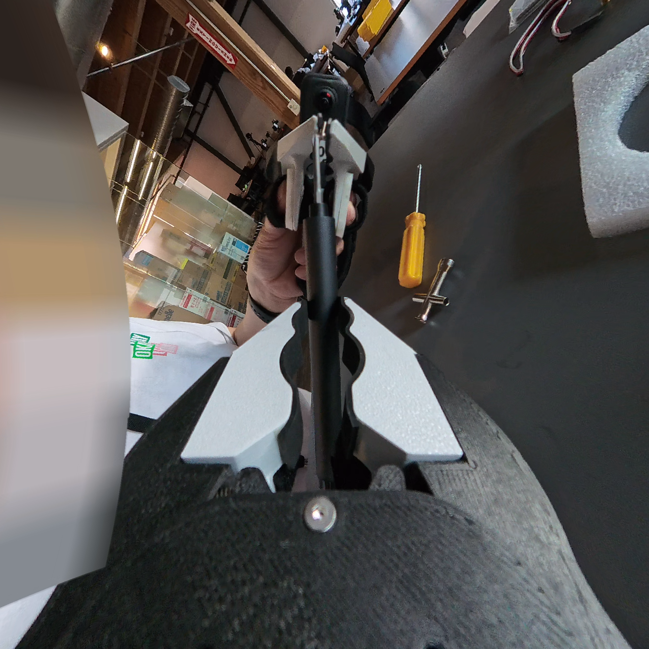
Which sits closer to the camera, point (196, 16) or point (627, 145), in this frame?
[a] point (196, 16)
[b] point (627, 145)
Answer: b
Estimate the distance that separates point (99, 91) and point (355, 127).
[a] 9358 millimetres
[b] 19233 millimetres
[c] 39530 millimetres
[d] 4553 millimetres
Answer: d
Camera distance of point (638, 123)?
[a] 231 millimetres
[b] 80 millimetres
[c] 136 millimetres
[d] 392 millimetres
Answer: c
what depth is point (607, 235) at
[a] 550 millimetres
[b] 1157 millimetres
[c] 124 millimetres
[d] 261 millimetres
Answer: c
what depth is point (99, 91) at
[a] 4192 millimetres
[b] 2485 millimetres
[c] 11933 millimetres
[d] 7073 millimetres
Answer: a
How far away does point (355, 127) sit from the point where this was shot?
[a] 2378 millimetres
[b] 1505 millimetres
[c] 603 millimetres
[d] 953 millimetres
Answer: a
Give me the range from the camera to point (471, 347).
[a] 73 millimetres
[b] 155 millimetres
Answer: b
